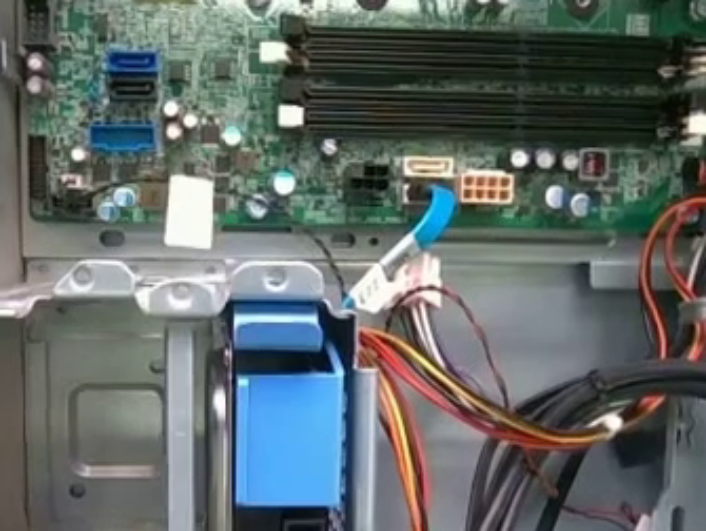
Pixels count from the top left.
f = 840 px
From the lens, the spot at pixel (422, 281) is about 31.1cm away.
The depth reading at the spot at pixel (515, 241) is 32.4cm.
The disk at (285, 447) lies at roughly 16.1cm from the camera.
